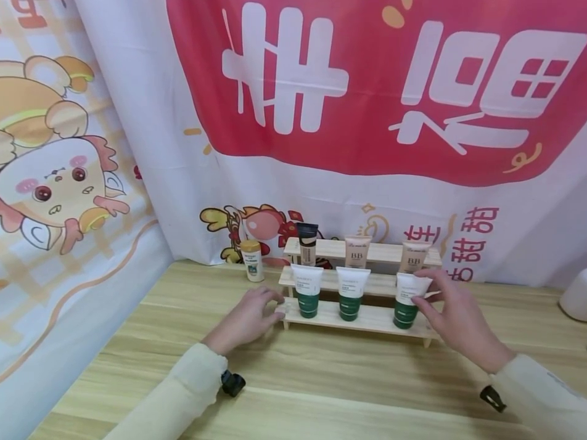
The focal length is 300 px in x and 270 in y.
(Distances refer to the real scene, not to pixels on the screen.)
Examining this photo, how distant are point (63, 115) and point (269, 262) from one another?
475 mm

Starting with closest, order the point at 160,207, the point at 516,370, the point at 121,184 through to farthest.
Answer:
the point at 516,370 → the point at 121,184 → the point at 160,207

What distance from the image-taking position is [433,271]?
41.7 cm

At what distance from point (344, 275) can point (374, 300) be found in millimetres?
110

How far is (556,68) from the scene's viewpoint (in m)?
0.38

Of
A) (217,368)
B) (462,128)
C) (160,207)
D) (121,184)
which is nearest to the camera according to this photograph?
(217,368)

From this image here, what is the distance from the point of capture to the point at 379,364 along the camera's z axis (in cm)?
50.2

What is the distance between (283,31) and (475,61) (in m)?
0.28

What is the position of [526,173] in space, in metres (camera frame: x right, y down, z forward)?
(0.403, -0.089, 0.496)

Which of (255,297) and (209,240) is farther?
(209,240)

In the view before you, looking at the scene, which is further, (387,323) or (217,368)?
(387,323)

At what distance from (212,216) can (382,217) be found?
0.38 m

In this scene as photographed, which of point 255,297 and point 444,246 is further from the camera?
point 444,246

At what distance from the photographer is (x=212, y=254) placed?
0.74m

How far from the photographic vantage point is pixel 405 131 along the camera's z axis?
1.586 ft

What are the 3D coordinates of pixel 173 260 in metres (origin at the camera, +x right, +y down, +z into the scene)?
(-0.299, 0.113, 0.757)

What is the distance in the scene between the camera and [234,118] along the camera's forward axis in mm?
531

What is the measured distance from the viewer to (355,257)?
515 millimetres

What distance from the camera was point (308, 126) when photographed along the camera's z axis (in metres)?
0.49

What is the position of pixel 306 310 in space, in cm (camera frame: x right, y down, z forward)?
(2.4, 17.8, 52.7)

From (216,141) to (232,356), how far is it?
0.44m

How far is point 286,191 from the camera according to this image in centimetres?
61.1

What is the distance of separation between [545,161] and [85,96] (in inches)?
30.38
